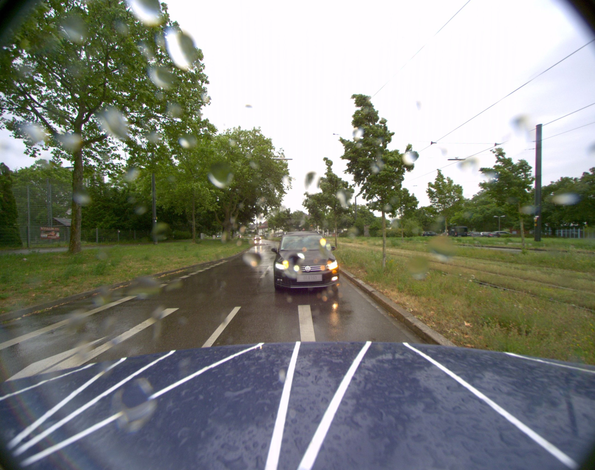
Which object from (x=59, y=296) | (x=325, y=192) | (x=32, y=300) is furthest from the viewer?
(x=325, y=192)

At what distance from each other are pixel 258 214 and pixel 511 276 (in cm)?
3566

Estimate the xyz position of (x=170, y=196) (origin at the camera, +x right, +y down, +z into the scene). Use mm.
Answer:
(-11891, -3798, 19379)

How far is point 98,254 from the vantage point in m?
11.4

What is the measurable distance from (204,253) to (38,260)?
25.4 feet

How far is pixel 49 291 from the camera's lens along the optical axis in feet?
19.0

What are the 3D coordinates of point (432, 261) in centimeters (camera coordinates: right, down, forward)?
(696, 126, 1089)

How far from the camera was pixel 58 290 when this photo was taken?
5979 millimetres

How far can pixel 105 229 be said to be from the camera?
65.8 ft

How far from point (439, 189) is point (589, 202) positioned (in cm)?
2677

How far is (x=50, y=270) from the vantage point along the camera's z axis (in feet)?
24.8

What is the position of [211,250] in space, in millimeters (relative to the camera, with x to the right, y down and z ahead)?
(-7604, 1179, 18125)

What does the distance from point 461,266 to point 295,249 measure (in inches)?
302

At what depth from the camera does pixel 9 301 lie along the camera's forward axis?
16.3 ft

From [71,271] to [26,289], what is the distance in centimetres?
122

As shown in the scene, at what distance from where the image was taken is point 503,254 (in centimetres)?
1232

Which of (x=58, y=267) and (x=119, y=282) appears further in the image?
(x=58, y=267)

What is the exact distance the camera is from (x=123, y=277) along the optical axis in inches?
304

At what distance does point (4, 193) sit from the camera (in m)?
13.6

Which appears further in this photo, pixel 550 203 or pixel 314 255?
pixel 550 203

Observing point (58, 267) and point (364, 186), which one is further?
point (58, 267)

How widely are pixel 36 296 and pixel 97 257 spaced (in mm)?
6285

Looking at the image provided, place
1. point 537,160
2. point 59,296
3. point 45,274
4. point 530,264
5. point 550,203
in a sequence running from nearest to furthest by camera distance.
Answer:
point 59,296, point 45,274, point 530,264, point 537,160, point 550,203
